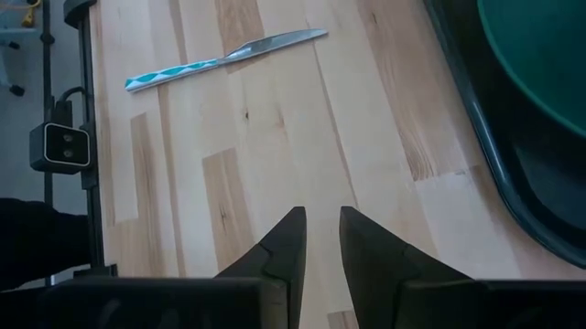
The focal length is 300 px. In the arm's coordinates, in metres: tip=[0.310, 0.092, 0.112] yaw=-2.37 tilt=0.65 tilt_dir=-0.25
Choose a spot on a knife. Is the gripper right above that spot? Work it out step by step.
Knife: at (261, 46)
Going straight down, the gripper lands at: (369, 220)
Gap right in the image ≈ -0.091 m
Gap up in the image ≈ 0.161 m
Image right, in the arm's axes = (cos(yaw), sin(yaw)) = (cos(-2.37), sin(-2.37)) = (-0.717, -0.697)
Image up, in the arm's axes = (-sin(yaw), cos(yaw)) = (0.697, -0.717)
Move = gap right × image right + gap up × image up = -0.091 × (-0.717, -0.697) + 0.161 × (0.697, -0.717) = (0.177, -0.052) m
Goal = tip + move = (0.310, 0.092) + (0.177, -0.052) = (0.487, 0.040) m
Distance to move = √(0.177² + (-0.052)²) = 0.184 m
Lined up (within 0.02 m)? 0.184 ≥ 0.02, so no
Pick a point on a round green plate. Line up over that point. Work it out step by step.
Round green plate: at (534, 27)
Going straight down, the gripper lands at: (369, 220)
Gap right in the image ≈ 0.114 m
Gap up in the image ≈ 0.125 m
Image right, in the arm's axes = (cos(yaw), sin(yaw)) = (cos(-2.37), sin(-2.37)) = (-0.717, -0.697)
Image up, in the arm's axes = (-sin(yaw), cos(yaw)) = (0.697, -0.717)
Move = gap right × image right + gap up × image up = 0.114 × (-0.717, -0.697) + 0.125 × (0.697, -0.717) = (0.005, -0.169) m
Goal = tip + move = (0.310, 0.092) + (0.005, -0.169) = (0.315, -0.077) m
Distance to move = √(0.005² + (-0.169)²) = 0.169 m
Lined up to begin with (within 0.02 m)? 0.169 ≥ 0.02, so no
